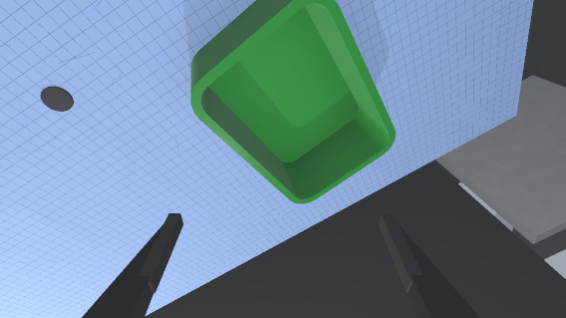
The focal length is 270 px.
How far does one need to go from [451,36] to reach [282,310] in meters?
0.629

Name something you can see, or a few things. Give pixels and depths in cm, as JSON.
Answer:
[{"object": "bin", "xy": [292, 93], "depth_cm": 25.2}, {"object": "coin", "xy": [57, 99], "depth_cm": 20.6}]

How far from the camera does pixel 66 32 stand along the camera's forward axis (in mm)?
186

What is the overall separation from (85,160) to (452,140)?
41.3cm

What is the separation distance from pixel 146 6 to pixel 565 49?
212.5 centimetres

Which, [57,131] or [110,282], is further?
[110,282]

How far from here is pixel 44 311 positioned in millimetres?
349

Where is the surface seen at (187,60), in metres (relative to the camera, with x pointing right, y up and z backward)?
(-0.075, 0.078, -0.216)

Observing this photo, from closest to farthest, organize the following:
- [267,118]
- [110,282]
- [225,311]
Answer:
[267,118]
[110,282]
[225,311]

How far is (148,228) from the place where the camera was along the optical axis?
12.21 inches

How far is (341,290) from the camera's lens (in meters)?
0.611

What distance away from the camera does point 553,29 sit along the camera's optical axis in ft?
4.536

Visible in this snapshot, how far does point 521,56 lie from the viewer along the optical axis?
0.300 meters

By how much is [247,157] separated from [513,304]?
22.06 inches

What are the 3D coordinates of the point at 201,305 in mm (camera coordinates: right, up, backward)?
(-225, -407, -748)

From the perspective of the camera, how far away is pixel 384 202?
0.705 metres

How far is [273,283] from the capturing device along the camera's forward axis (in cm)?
69.5
